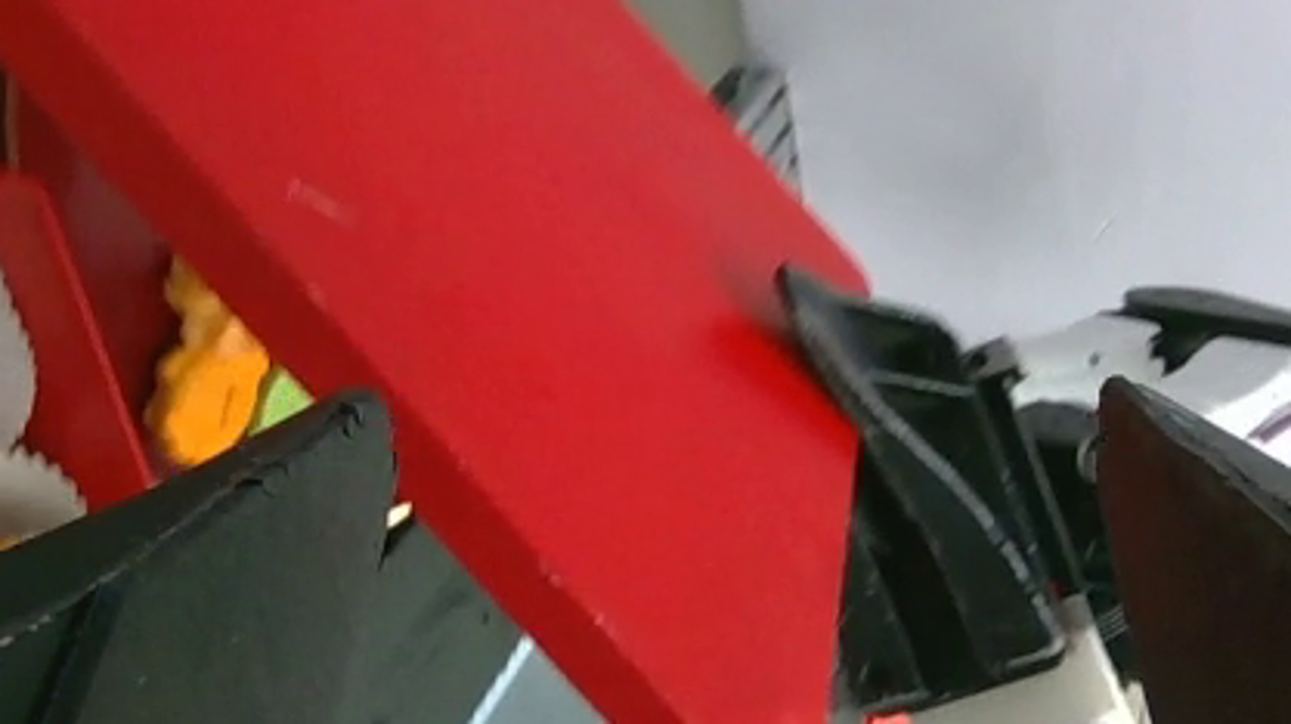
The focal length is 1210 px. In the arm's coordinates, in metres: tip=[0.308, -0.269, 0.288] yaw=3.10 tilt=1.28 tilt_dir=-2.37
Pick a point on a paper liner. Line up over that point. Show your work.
Paper liner: at (17, 499)
Spot straight below the gripper: (371, 374)
Gap right in the picture ≈ 0.078 m (measured parallel to the ground, though from here the point appears left of the landing spot)
Gap up in the picture ≈ -0.065 m
Picture right, in the arm's axes = (cos(yaw), sin(yaw)) = (cos(3.10), sin(3.10)) = (-0.999, 0.042)
Picture up, in the arm's axes = (-sin(yaw), cos(yaw)) = (-0.042, -0.999)
Move = gap right * picture right + gap up * picture up = 0.078 * (-0.999, 0.042) + (-0.065) * (-0.042, -0.999) = (-0.075, 0.068) m
Target = tip + move = (0.308, -0.269) + (-0.075, 0.068) = (0.233, -0.201) m
Length of the move = sqrt((-0.075)^2 + 0.068^2) = 0.101 m
Lined up already (within 0.02 m)? 0.101 >= 0.02, so no
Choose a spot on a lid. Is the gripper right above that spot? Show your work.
Lid: at (326, 44)
Spot straight below the gripper: (371, 374)
Gap right in the picture ≈ 0.034 m (measured parallel to the ground, though from here the point appears left of the landing spot)
Gap up in the picture ≈ 0.050 m
Picture right, in the arm's axes = (cos(yaw), sin(yaw)) = (cos(3.10), sin(3.10)) = (-0.999, 0.042)
Picture up, in the arm's axes = (-sin(yaw), cos(yaw)) = (-0.042, -0.999)
Move = gap right * picture right + gap up * picture up = 0.034 * (-0.999, 0.042) + 0.050 * (-0.042, -0.999) = (-0.036, -0.049) m
Target = tip + move = (0.308, -0.269) + (-0.036, -0.049) = (0.272, -0.318) m
Length of the move = sqrt((-0.036)^2 + (-0.049)^2) = 0.061 m
Lined up (within 0.02 m)? 0.061 >= 0.02, so no
